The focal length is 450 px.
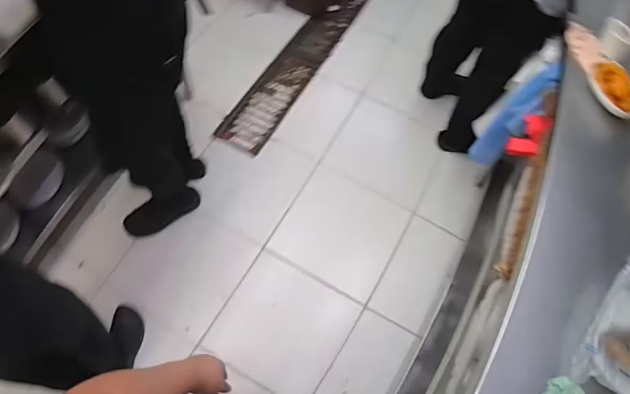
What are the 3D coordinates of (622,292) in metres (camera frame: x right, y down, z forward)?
(0.510, 0.140, 0.597)

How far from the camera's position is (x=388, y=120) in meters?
1.83

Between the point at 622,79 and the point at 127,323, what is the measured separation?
157.3cm

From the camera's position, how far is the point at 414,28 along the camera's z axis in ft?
6.49

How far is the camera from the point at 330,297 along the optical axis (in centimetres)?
152.3

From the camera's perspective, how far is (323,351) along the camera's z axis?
4.806ft

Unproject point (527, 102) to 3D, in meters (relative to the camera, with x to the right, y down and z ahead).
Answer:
(0.602, -0.264, 1.147)

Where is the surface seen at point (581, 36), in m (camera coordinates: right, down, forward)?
(0.705, -0.407, 0.963)

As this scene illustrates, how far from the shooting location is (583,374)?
0.56 metres

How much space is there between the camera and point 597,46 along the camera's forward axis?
998 mm

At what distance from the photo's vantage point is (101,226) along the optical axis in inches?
59.39

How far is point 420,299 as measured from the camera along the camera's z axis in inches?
58.99

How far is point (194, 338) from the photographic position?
1.38m
